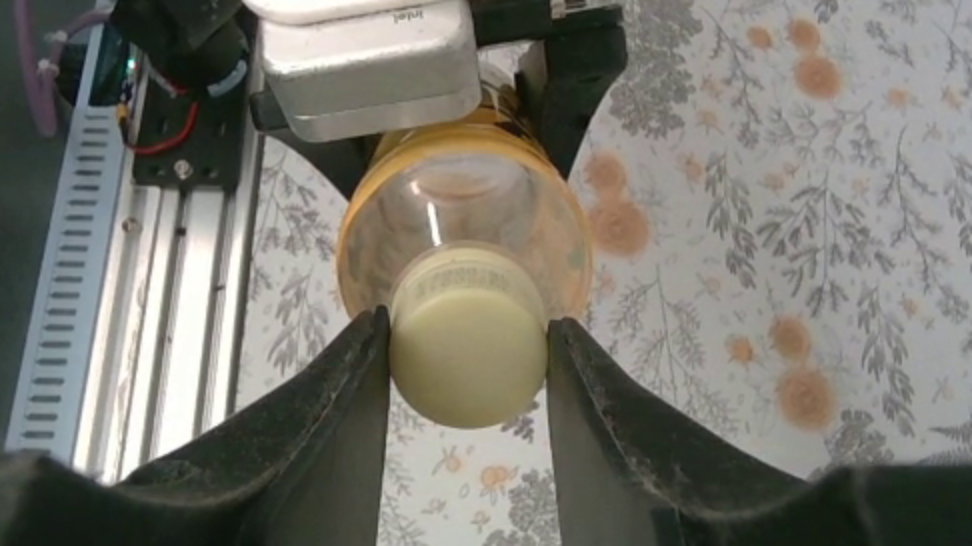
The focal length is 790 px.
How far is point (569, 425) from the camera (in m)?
0.109
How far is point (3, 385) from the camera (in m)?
0.486
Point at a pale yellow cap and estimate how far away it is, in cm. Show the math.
Position in the image: (469, 357)
Opposite edges: (465, 242), (471, 428)
Size in the image = sqrt((471 - 465)^2 + (428 - 242)^2) = 186 px
True size ≈ 3.5 cm
Depth = focal length * true size / size in the image = 790 * 3.5 / 186 = 14.9 cm
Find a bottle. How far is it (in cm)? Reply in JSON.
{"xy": [437, 205], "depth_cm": 17.5}
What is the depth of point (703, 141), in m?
0.599
